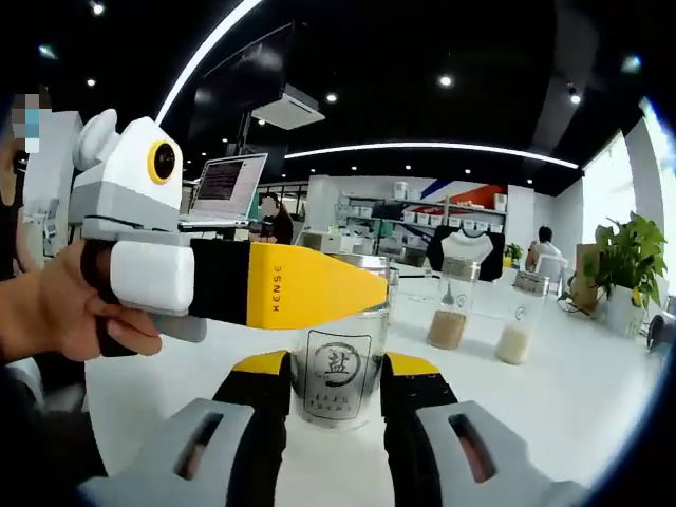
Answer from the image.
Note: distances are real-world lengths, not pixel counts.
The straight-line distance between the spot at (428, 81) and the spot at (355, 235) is 3.07 m.
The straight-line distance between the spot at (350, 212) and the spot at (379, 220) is 1.91 m.
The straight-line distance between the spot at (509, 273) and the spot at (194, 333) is 2.81 m.
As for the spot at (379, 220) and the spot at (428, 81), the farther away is the spot at (379, 220).
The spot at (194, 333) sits 0.07 m from the camera.
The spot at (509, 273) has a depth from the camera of 1.98 m.
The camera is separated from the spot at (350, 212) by 5.74 m.
